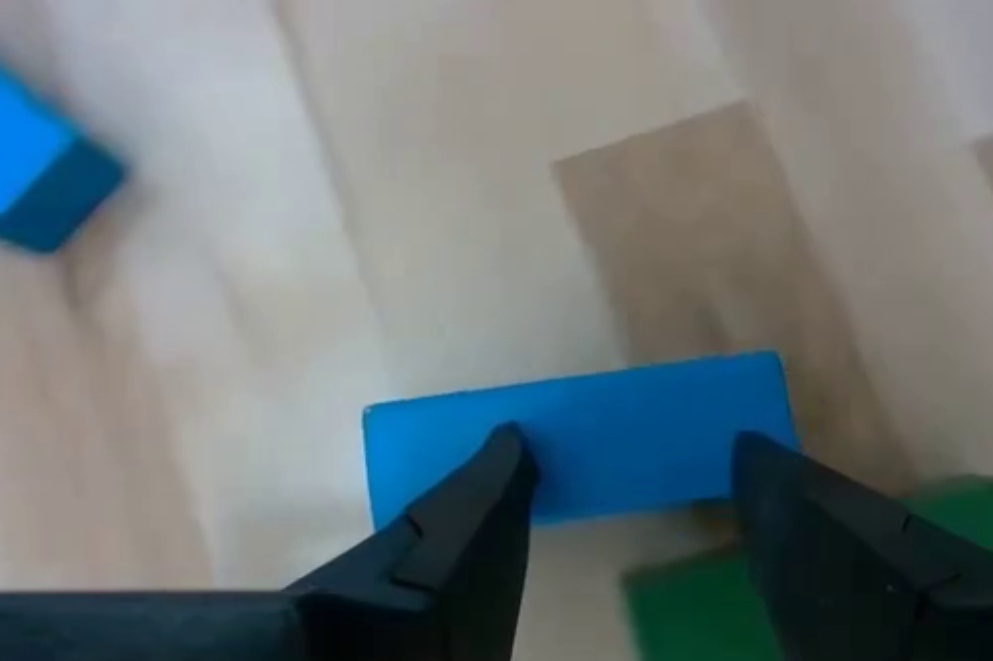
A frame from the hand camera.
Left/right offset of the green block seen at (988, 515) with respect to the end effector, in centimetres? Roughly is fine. 6 centimetres right.
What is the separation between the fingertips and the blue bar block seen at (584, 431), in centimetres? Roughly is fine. 1 centimetre.
